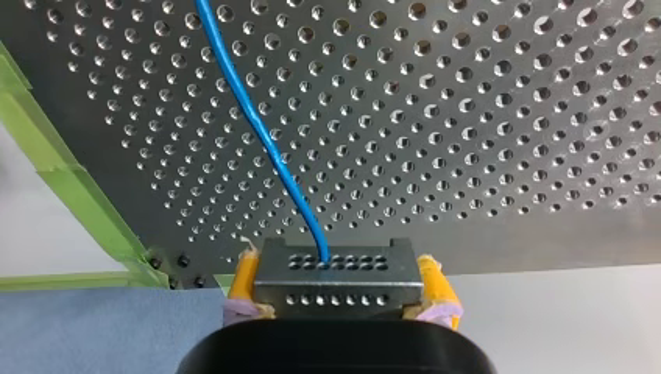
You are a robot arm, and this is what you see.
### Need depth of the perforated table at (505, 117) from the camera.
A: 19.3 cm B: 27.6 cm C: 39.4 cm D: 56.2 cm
B: 27.6 cm

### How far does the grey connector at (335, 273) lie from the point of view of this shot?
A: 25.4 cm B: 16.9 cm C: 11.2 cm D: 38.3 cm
C: 11.2 cm

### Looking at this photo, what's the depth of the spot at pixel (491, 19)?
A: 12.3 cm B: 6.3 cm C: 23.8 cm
C: 23.8 cm

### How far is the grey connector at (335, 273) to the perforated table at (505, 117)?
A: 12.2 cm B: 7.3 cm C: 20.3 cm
C: 20.3 cm

